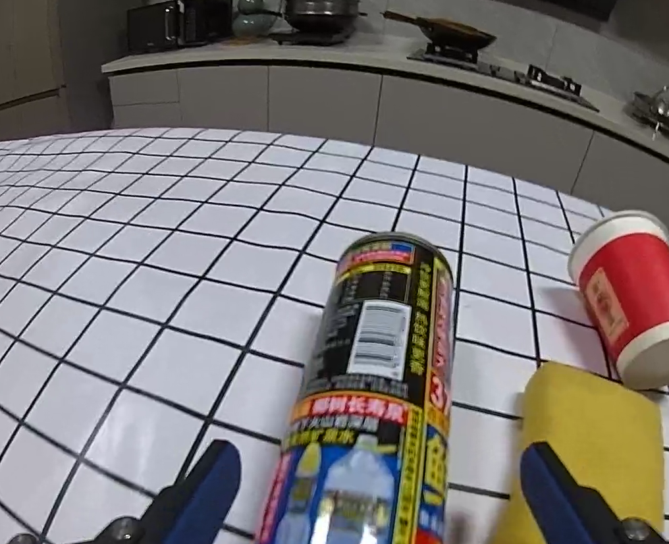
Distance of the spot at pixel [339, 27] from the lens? 150.7cm
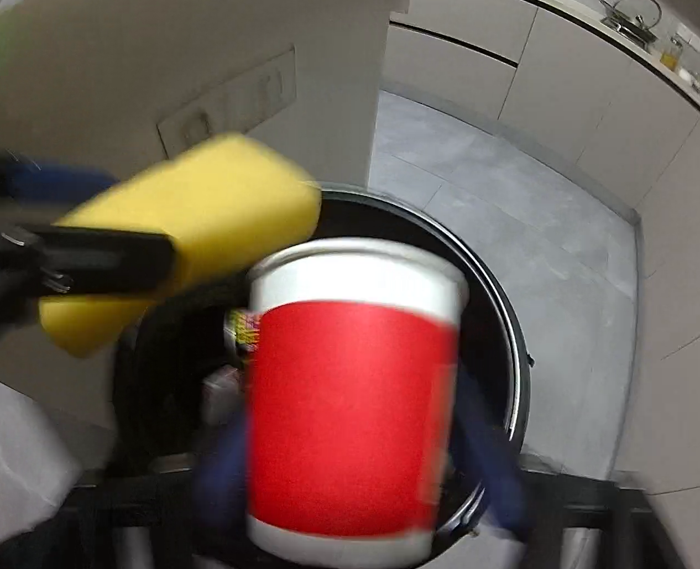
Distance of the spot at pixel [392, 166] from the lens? 128.8cm
